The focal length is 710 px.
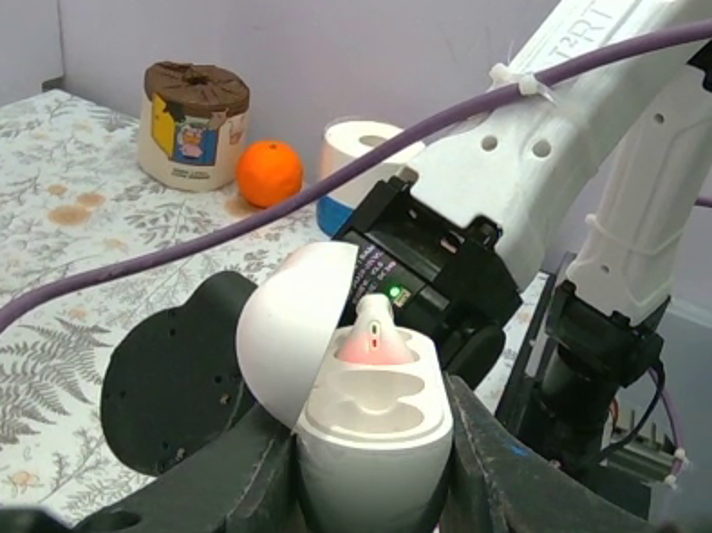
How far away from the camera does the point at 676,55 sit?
0.31 m

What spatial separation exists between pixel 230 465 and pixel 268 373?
0.02 m

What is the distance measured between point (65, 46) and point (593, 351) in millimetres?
844

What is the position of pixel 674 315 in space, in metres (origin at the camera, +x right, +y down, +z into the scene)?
(0.372, 0.057, 0.808)

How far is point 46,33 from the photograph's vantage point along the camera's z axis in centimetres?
97.9

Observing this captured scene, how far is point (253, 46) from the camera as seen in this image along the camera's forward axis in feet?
2.95

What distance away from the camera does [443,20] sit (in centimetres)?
79.4

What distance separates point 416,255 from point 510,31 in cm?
56.1

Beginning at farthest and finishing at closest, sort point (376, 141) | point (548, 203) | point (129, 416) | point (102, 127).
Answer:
point (102, 127)
point (376, 141)
point (548, 203)
point (129, 416)

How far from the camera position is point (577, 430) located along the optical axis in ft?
1.92

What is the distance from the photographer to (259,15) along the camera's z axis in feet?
2.88

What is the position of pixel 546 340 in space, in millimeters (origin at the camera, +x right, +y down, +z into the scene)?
(191, 74, 700)

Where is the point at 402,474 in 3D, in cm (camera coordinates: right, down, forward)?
(0.6, 2.9, 9.6)

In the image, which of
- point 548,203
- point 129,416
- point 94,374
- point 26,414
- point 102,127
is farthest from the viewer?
point 102,127

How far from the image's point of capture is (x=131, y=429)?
23.0 centimetres

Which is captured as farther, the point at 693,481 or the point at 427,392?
the point at 693,481

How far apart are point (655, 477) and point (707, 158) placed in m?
0.29

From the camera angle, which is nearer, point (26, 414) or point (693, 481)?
point (26, 414)

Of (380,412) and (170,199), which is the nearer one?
(380,412)

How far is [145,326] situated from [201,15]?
2.477ft

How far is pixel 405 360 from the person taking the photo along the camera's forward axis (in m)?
0.11

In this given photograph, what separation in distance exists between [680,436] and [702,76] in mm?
363

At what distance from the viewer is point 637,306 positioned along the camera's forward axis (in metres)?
0.49
